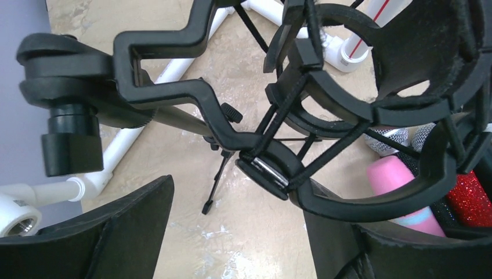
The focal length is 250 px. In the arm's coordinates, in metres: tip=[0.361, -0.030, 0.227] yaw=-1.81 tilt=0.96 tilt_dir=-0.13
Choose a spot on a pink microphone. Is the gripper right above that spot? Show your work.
Pink microphone: pixel (390, 174)
Where the gripper would land: (264, 174)
Error right in the image ≈ 0.138 m
Error up in the image ≈ 0.004 m
Image right, in the arm's axes = (cos(yaw), sin(yaw)) = (cos(-1.81), sin(-1.81)) = (-0.237, -0.972)
Image up, in the arm's axes = (-sin(yaw), cos(yaw)) = (0.972, -0.237)
Move = error right · image right + error up · image up = 0.138 · (-0.237, -0.972) + 0.004 · (0.972, -0.237) = (-0.029, -0.135) m
New position = tip + move = (0.361, -0.030) + (-0.029, -0.135) = (0.332, -0.165) m
Length of the move = √((-0.029)² + (-0.135)²) = 0.138 m
Lined up (within 0.02 m)? 0.138 ≥ 0.02, so no
